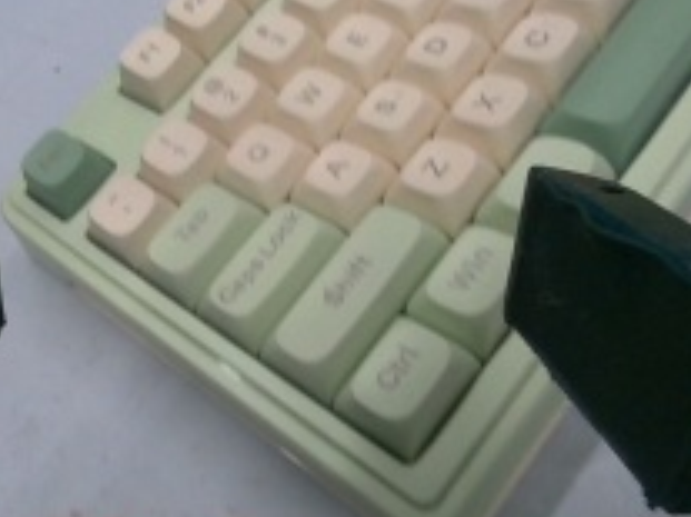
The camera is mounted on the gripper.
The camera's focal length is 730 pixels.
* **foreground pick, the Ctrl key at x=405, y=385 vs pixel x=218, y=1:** The Ctrl key at x=405, y=385
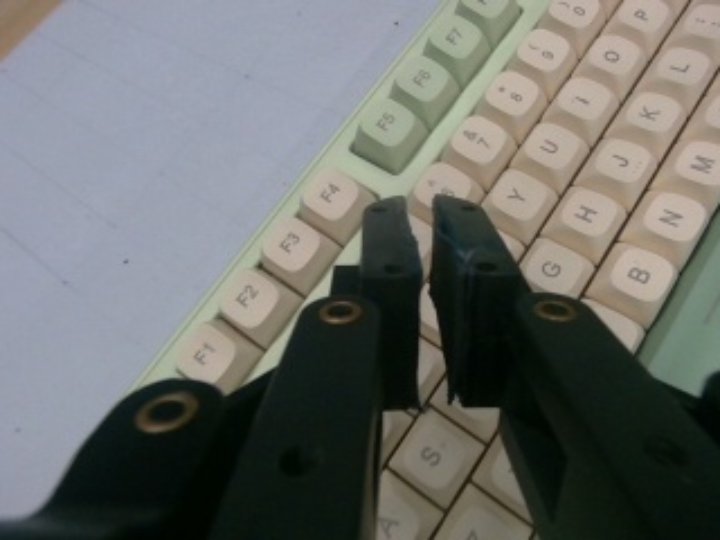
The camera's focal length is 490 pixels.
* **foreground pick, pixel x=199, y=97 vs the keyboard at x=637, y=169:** The keyboard at x=637, y=169
